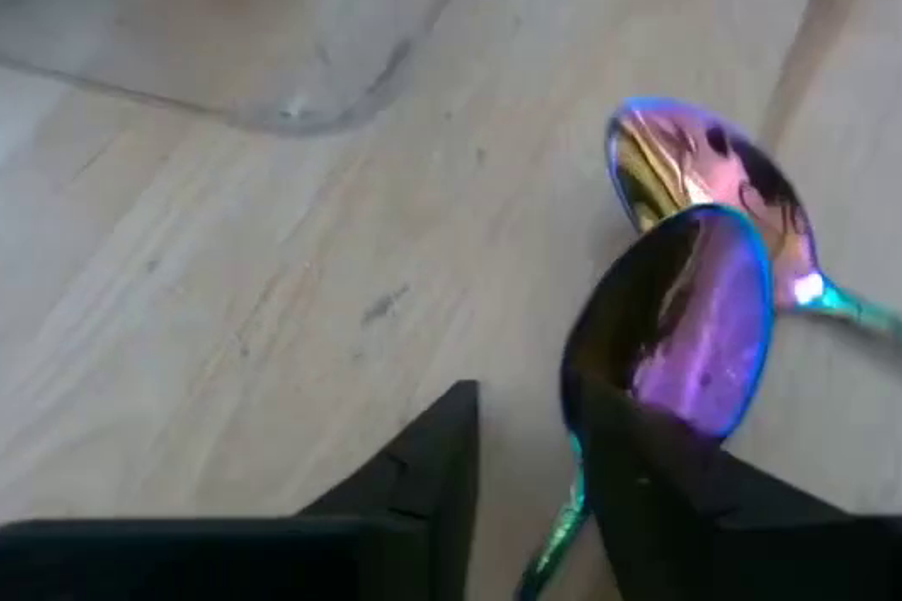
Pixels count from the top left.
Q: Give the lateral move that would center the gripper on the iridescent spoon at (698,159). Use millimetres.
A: Around 34mm right.
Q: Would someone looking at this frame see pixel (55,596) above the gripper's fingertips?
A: No.
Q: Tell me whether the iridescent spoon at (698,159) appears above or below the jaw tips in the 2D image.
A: In the 2D image, the iridescent spoon at (698,159) is above the jaw tips.
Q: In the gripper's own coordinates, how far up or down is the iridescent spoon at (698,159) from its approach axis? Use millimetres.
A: The gripper should go 45mm up.
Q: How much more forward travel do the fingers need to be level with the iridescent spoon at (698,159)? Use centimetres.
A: Roughly 1.3cm.
